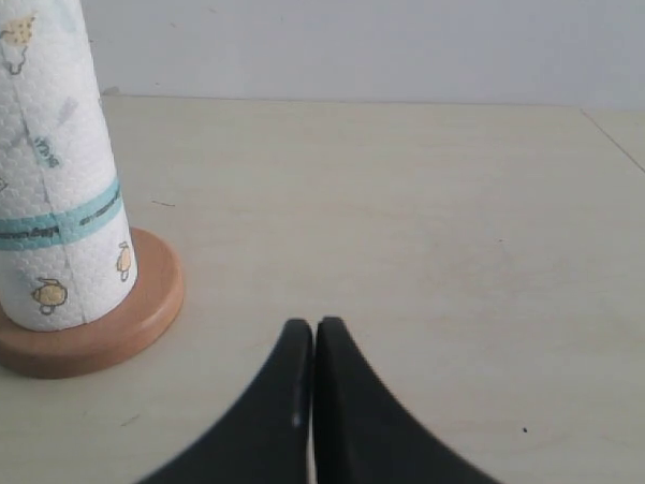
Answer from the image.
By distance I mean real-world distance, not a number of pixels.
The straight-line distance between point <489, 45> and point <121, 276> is 49.9 cm.
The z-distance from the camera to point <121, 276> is 33.1 cm.
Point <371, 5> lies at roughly 58.7 cm from the camera.
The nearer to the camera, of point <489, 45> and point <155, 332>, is point <155, 332>.
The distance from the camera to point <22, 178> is 25.4 cm.
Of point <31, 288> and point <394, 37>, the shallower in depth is point <31, 288>.
